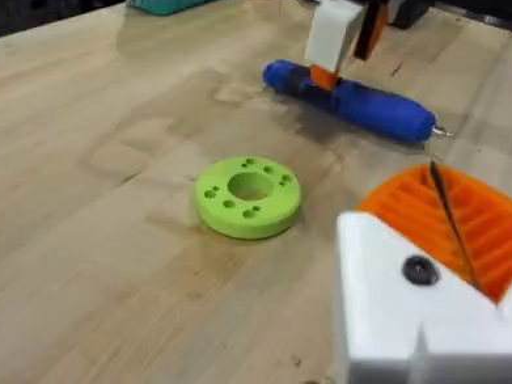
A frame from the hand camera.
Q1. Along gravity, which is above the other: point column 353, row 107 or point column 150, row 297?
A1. point column 353, row 107

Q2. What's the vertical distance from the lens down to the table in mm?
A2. ~286 mm

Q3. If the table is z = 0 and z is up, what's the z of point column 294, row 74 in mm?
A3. ~34 mm

